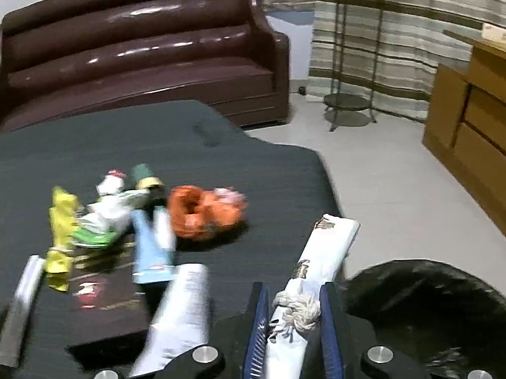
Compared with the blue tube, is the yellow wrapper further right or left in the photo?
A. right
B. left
B
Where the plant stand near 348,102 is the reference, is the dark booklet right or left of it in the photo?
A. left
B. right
A
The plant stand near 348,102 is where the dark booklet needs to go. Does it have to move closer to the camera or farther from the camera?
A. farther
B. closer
A
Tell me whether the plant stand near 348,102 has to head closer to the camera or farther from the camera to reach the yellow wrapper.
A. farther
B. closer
B
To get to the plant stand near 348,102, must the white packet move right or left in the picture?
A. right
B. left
A
